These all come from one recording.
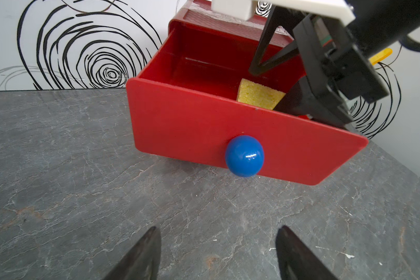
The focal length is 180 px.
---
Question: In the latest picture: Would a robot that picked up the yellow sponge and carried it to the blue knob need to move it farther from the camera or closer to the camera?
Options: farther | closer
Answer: closer

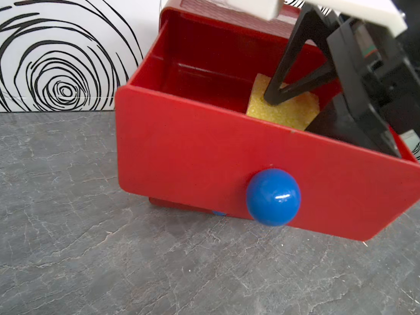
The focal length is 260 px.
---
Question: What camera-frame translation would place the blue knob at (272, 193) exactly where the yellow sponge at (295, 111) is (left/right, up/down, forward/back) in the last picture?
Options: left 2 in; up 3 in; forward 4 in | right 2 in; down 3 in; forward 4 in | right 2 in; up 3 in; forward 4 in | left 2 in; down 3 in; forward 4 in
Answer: right 2 in; up 3 in; forward 4 in

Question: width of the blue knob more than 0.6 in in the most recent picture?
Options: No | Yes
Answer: Yes

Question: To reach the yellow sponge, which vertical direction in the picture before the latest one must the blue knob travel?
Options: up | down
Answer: up

